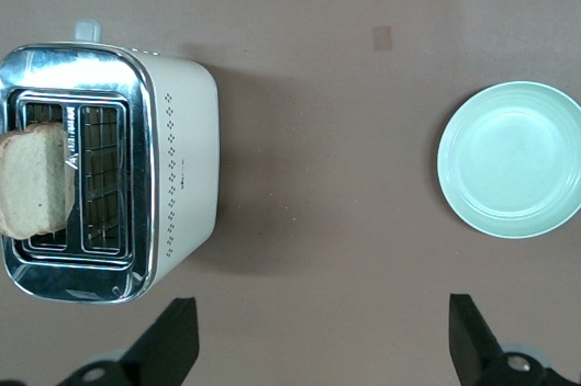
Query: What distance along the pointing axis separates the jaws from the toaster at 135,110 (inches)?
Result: 8.8 in
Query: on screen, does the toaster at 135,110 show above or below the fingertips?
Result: above
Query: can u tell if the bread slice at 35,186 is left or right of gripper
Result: left
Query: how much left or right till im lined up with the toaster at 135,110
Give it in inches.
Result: left: 7.3 in
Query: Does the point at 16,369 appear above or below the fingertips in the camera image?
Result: below
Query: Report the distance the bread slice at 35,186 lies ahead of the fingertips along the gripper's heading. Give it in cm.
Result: 21.9 cm
